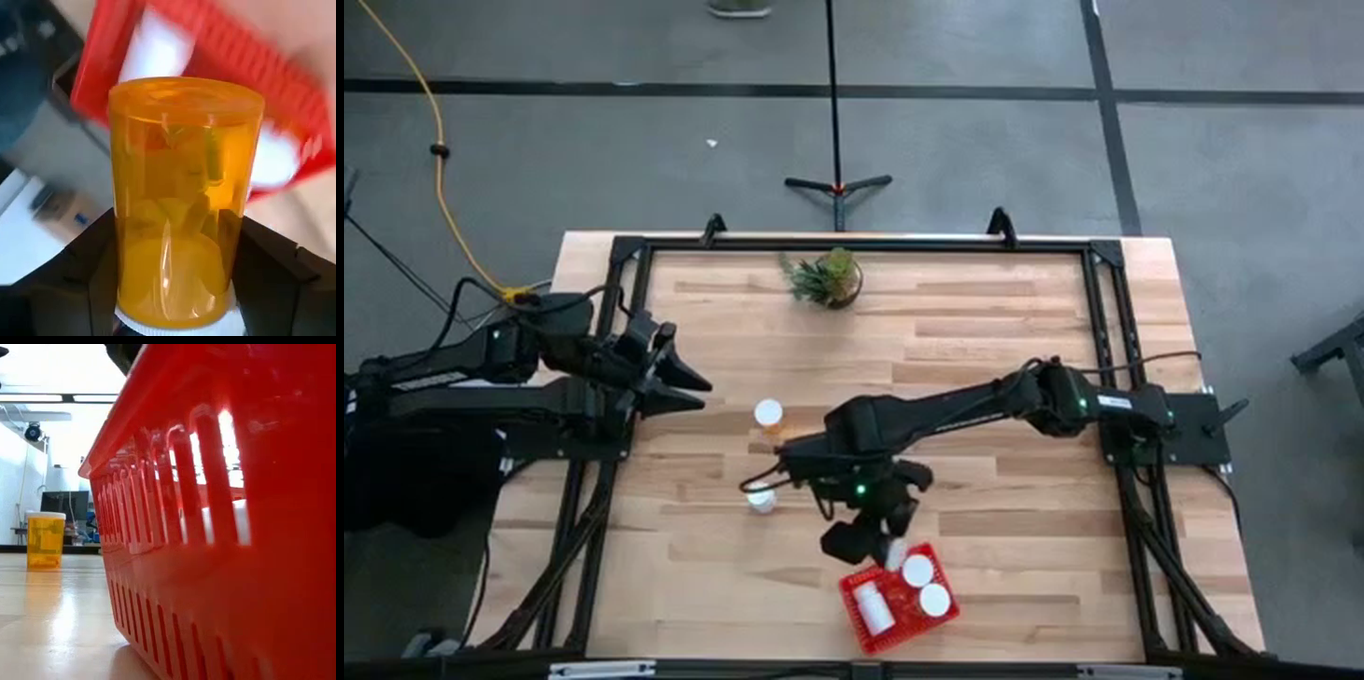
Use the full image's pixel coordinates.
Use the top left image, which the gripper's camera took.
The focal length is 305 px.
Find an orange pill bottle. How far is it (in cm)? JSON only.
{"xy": [184, 194], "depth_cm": 7.6}
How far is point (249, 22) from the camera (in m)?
0.183
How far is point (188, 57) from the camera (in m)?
0.185
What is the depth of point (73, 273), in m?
0.063
